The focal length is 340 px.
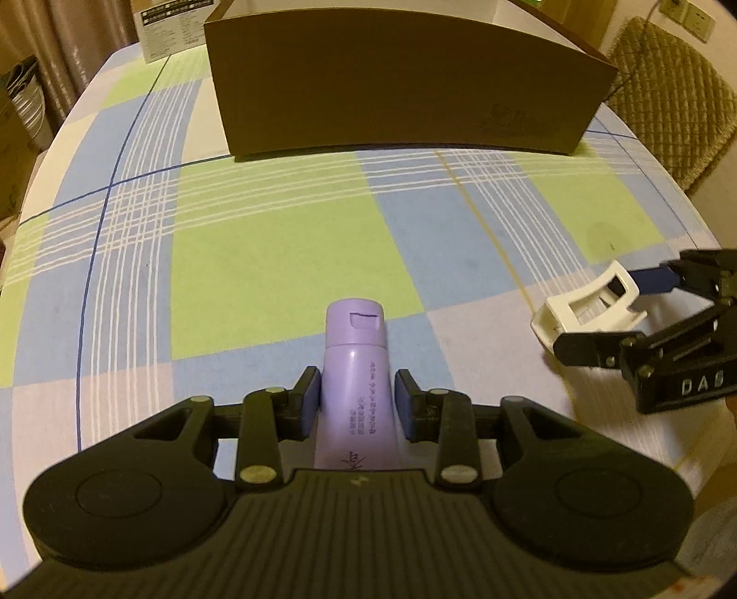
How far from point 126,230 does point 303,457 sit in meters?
0.204

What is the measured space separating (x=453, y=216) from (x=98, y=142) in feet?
1.199

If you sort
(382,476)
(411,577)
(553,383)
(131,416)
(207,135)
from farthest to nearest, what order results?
1. (207,135)
2. (553,383)
3. (131,416)
4. (382,476)
5. (411,577)

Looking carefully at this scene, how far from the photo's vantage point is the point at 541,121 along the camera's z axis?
255 mm

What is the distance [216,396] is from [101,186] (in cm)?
22.8

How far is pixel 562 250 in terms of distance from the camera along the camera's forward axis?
229 millimetres

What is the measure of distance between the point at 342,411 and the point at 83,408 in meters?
0.160

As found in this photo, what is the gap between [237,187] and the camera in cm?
23.7

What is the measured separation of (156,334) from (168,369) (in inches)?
0.98

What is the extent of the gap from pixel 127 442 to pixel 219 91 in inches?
8.76

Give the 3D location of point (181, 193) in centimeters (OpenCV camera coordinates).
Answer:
(-13.8, -7.8, 23.2)

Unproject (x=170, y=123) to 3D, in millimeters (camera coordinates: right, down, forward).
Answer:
(-191, -172, 276)

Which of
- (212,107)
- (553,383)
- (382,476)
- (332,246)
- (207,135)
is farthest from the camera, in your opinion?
(212,107)

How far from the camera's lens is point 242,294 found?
19.4 cm

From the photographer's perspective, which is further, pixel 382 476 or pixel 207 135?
pixel 207 135

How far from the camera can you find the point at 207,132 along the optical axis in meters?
0.269

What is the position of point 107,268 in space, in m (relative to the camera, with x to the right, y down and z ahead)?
(-0.180, -0.018, 0.195)

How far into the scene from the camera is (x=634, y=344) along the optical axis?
114mm

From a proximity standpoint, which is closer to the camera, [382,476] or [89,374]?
[382,476]

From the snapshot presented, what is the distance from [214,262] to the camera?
20.4cm

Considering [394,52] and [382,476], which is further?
[394,52]

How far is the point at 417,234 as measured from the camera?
0.737ft

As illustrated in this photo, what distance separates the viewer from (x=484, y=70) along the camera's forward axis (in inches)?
8.11
